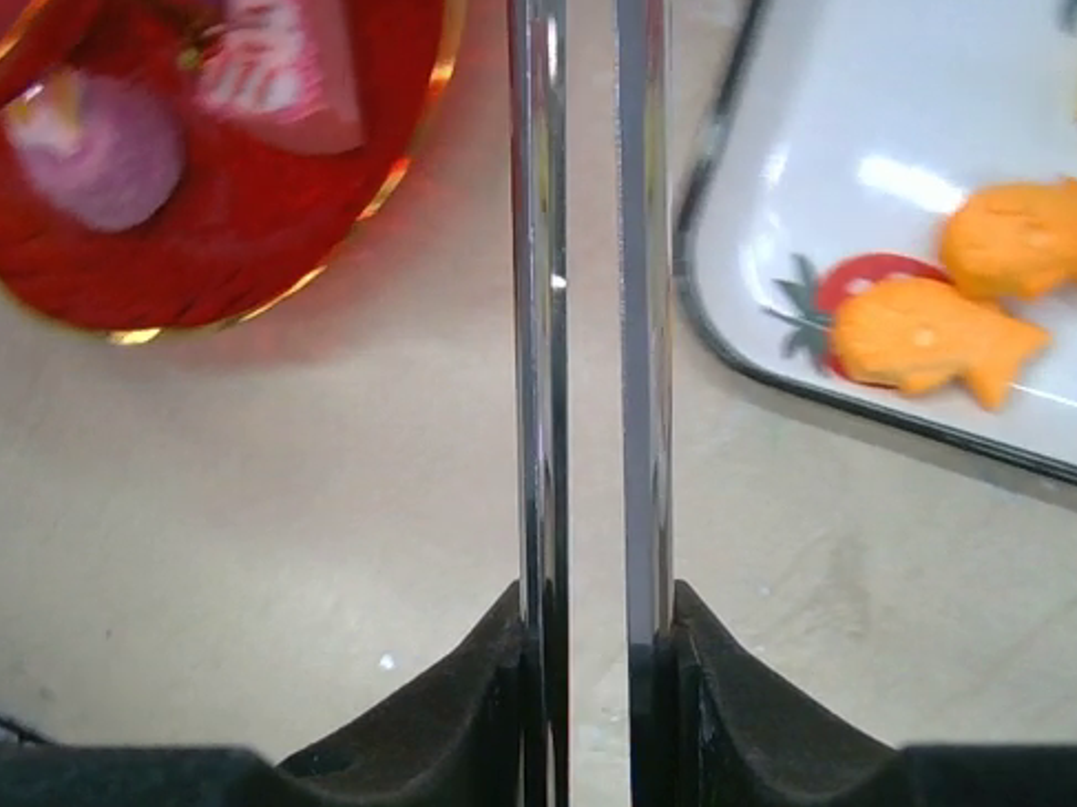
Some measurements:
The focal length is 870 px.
**Cropping away the half of the image without the orange fish cake at x=910, y=334, which half would be kept, right or left?
a. right
b. left**
a

**Would rotating the camera to the right push the white strawberry-print tray at x=890, y=87 further from the centre of view?
a. no
b. yes**
a

**Mirror this picture across its horizontal midline: is the white strawberry-print tray at x=890, y=87 now right or left of centre?
a. left
b. right**
b

**After swapping the orange fish cake at x=910, y=334 with the pink sweet at x=279, y=76, is the pink sweet at x=279, y=76 on the left or right side of the orange fish cake at x=910, y=334, as seen by the camera?
a. right
b. left**
a

